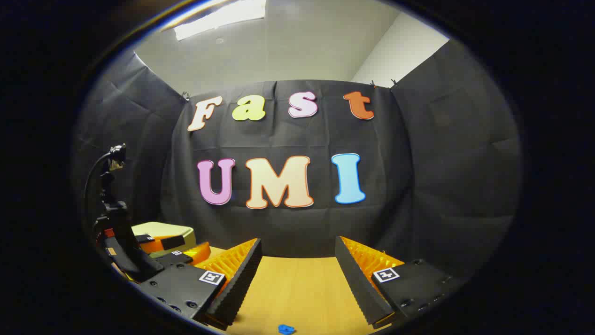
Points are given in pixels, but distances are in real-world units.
Could you work out the distance between pixel (162, 170) and pixel (236, 141)? -> about 0.708 meters
what's the real distance pixel (242, 197) to pixel (402, 198) -> about 0.886 meters
Please estimate how far pixel (227, 201) lies from pixel (255, 82). -> about 1.073 meters
